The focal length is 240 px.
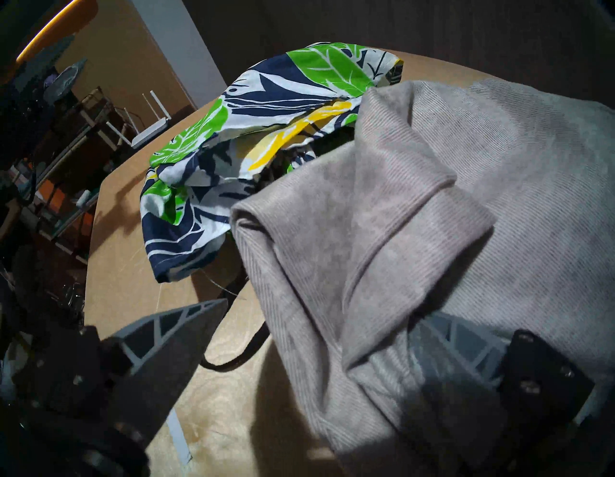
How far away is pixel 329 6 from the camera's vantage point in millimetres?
974

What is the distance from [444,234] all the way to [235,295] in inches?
6.16

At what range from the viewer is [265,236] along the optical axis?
0.109 meters

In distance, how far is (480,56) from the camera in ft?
1.999

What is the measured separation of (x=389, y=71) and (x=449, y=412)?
0.297m

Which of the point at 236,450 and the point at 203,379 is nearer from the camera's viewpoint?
the point at 236,450

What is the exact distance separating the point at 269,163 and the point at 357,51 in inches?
7.55

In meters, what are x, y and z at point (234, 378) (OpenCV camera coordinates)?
(-0.047, 0.096, 0.149)

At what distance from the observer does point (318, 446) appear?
11.4 centimetres

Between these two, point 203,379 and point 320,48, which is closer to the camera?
point 203,379

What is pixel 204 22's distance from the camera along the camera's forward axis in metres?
1.441

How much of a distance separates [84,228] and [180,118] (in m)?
1.323

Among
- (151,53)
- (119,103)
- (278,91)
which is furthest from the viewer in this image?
(119,103)

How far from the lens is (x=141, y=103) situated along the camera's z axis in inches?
54.76

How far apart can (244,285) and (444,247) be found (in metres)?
0.151

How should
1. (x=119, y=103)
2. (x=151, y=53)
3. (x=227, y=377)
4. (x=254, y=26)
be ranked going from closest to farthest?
1. (x=227, y=377)
2. (x=151, y=53)
3. (x=119, y=103)
4. (x=254, y=26)

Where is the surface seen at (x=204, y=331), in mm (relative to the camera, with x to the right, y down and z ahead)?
(-40, 38, 90)

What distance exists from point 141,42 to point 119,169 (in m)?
1.461

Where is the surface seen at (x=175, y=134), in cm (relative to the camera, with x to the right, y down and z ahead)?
(-25.2, -20.3, 43.2)

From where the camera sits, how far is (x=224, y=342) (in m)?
0.166

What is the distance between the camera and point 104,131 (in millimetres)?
1032

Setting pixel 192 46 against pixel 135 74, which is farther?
pixel 135 74

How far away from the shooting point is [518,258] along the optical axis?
71 millimetres
